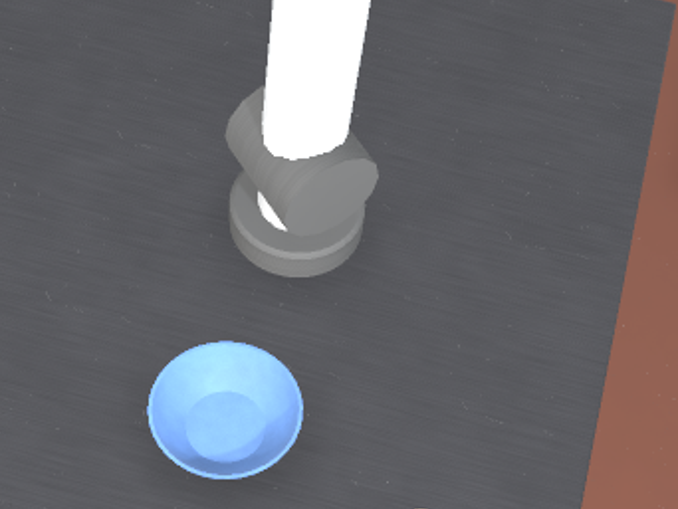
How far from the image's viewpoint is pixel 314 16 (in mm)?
955

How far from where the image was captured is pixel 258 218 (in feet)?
3.82

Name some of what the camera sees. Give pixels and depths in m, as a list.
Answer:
- bowl (225,410): 1.097 m

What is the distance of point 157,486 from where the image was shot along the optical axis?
3.481ft

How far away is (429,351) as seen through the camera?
3.758 ft

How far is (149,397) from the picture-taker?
1.06m

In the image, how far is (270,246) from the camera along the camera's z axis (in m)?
1.15

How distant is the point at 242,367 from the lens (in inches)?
43.47

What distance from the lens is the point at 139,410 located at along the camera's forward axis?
1.10m
